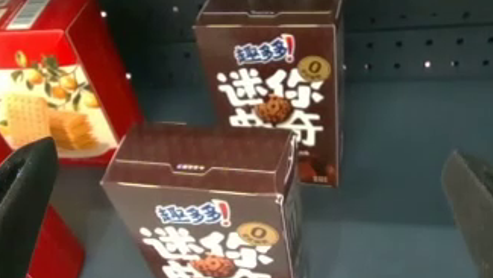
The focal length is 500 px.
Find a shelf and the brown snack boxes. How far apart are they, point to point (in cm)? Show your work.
Shelf: at (392, 213), depth ≈ 37.9 cm
Brown snack boxes: at (219, 237), depth ≈ 25.3 cm
Difference across the image ≈ 13.4 cm
Depth difference = 37.9 - 25.3 = 12.6 cm
Straight-line distance = sqrt(difference across the image^2 + depth difference^2) = sqrt(13.4^2 + 12.6^2) = 18.4 cm
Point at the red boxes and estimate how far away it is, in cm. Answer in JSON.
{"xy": [14, 61], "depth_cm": 37.2}
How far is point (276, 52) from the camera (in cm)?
31.4
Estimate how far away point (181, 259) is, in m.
0.283
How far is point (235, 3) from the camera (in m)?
0.329
